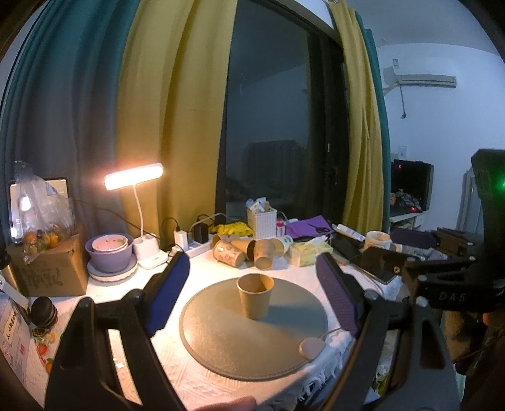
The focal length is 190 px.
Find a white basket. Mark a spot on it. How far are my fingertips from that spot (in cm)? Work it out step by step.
Where the fingertips would meet: pixel (251, 255), depth ≈ 13.1 cm
White basket: pixel (262, 223), depth ≈ 76.2 cm
Forward = object depth - fingertip depth = 76.2 - 13.1 = 63.1 cm
Right of the fingertips ≈ 4.2 cm
Down from the fingertips ≈ 3.8 cm
Straight-line distance = sqrt(forward^2 + right^2 + down^2) = sqrt(63.1^2 + 4.2^2 + 3.8^2) = 63.4 cm
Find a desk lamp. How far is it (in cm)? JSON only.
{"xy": [150, 256], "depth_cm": 55.9}
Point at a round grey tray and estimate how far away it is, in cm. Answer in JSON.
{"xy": [237, 347], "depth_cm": 27.9}
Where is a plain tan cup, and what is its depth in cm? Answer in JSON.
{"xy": [255, 287], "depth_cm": 39.2}
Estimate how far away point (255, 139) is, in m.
0.957
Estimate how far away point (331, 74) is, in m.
1.114
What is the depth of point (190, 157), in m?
0.614
